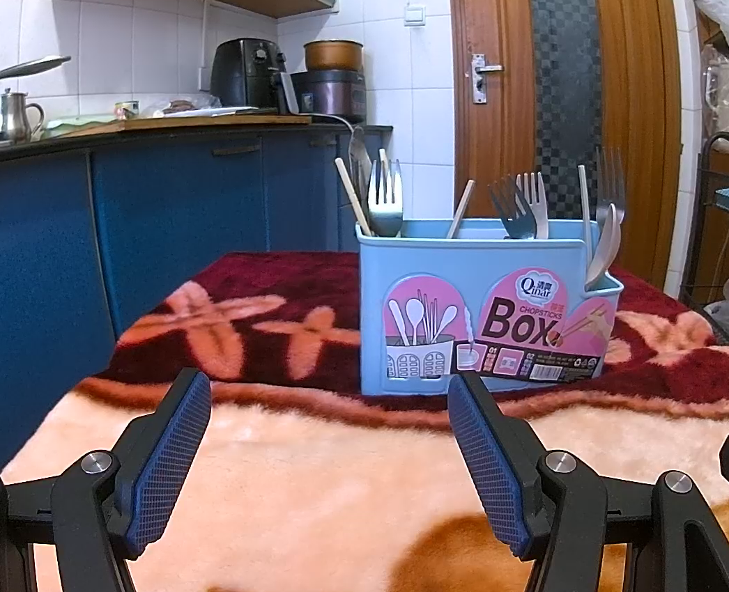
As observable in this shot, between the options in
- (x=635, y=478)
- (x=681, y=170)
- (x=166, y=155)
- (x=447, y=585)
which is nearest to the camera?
(x=447, y=585)

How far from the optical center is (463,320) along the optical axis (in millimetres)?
262

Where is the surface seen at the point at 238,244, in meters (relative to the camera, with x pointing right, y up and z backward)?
(-0.291, 0.118, -0.957)

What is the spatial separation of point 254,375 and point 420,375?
116mm

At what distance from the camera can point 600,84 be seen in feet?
3.95

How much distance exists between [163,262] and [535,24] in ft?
4.56

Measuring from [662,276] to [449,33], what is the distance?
1.21 meters

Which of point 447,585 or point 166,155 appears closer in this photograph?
point 447,585

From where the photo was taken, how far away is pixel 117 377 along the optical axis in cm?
28.1

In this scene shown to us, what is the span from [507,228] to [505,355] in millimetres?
95

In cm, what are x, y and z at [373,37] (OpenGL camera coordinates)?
(5.0, 102.4, -149.9)

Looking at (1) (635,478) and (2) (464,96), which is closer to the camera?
(1) (635,478)

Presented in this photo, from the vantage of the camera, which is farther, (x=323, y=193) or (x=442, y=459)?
(x=323, y=193)

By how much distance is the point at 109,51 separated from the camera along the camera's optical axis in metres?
0.96

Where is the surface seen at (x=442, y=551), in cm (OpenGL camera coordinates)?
(3.5, -11.2, -16.3)

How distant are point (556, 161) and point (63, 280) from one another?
1473mm

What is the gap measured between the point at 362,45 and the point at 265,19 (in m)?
0.49

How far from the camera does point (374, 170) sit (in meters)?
0.29

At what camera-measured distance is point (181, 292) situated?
0.43 m

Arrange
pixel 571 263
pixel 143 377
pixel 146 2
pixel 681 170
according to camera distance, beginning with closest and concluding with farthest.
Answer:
pixel 571 263 < pixel 143 377 < pixel 146 2 < pixel 681 170

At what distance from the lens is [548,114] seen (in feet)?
4.28

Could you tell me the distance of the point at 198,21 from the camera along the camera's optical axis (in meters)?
1.23

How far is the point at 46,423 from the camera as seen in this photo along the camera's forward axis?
220 millimetres
